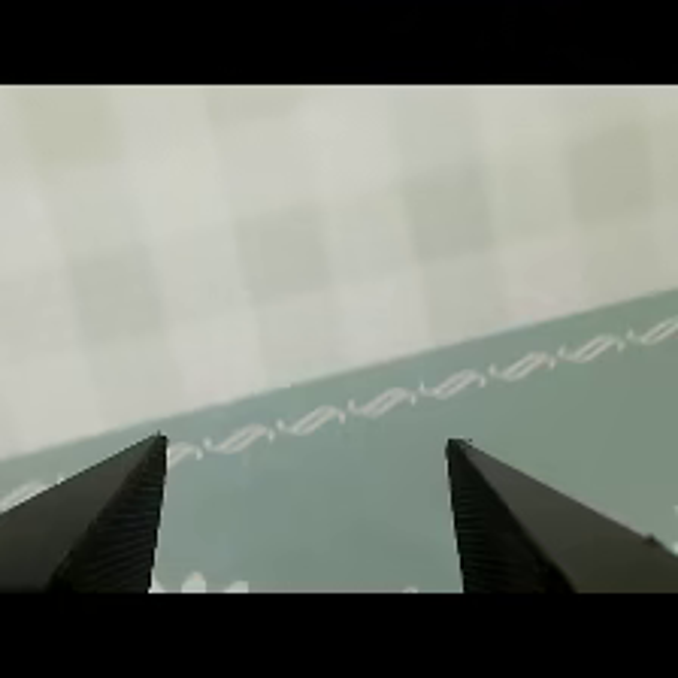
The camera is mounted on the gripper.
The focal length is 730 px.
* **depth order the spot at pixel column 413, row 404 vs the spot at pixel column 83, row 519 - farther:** the spot at pixel column 413, row 404
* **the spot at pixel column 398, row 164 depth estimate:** 333 millimetres
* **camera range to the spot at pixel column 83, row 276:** 326 millimetres
